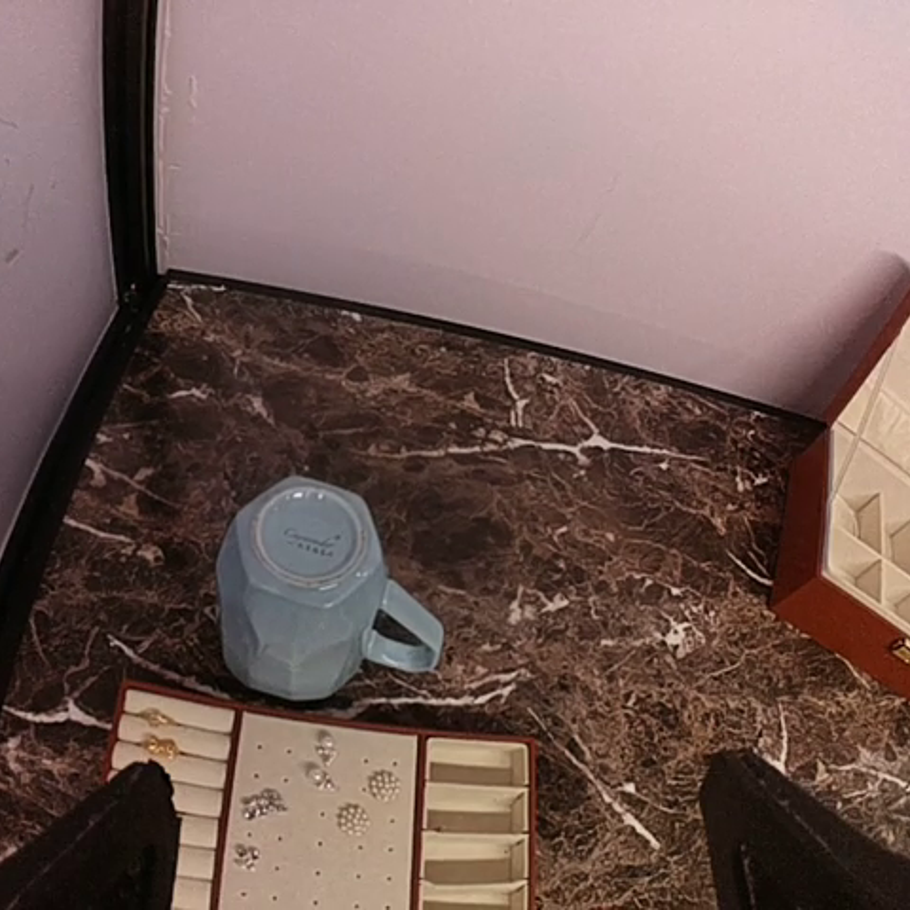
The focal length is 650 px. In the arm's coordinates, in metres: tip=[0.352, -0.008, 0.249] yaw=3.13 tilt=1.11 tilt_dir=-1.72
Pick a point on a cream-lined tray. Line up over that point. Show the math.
Cream-lined tray: at (306, 810)
Spot straight below the gripper: (315, 862)
Error right in the picture ≈ -0.005 m
Error up in the picture ≈ 0.025 m
Picture right, in the arm's axes = (cos(yaw), sin(yaw)) = (cos(3.13), sin(3.13)) = (-1.000, 0.012)
Picture up, in the arm's axes = (-sin(yaw), cos(yaw)) = (-0.012, -1.000)
Move = error right × picture right + error up × picture up = -0.005 × (-1.000, 0.012) + 0.025 × (-0.012, -1.000) = (0.005, -0.025) m
Goal = tip + move = (0.352, -0.008) + (0.005, -0.025) = (0.357, -0.033) m
Length of the move = √(0.005² + (-0.025)²) = 0.025 m
Lined up to begin with (within 0.02 m)? 0.025 ≥ 0.02, so no
